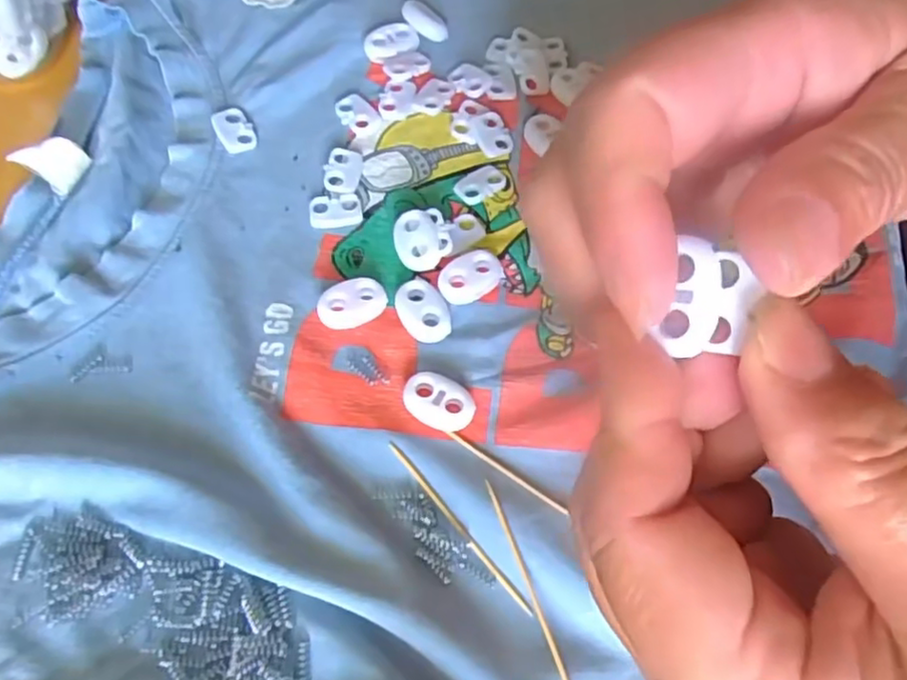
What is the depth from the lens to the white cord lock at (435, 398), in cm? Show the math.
Edges: (404, 386), (473, 418)
Real size parallel to the image plane ≈ 2.3 cm
Size in pixels = √((473 − 404)² + (418 − 386)²) = 76 px
Focal length ≈ 670 px
Distance from the camera = focal length × real size ÷ size in pixels = 670 × 2.3 ÷ 76 = 20.3 cm
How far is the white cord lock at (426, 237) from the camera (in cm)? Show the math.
Edges: (422, 210), (422, 272)
Real size parallel to the image plane ≈ 2.1 cm
Size in pixels = 272 − 210 = 62 px
Distance from the camera = focal length × real size ÷ size in pixels = 670 × 2.1 ÷ 62 = 22.7 cm
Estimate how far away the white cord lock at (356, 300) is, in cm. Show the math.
Edges: (316, 304), (387, 303)
Real size parallel to the image plane ≈ 2.3 cm
Size in pixels = √((387 − 316)² + (304 − 303)²) = 71 px
Distance from the camera = focal length × real size ÷ size in pixels = 670 × 2.3 ÷ 71 = 21.7 cm
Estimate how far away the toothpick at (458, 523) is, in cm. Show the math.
Edges: (390, 443), (533, 616)
Real size parallel to the image plane ≈ 6.3 cm
Size in pixels = √((533 − 390)² + (616 − 443)²) = 224 px
Distance from the camera = focal length × real size ÷ size in pixels = 670 × 6.3 ÷ 224 = 18.8 cm
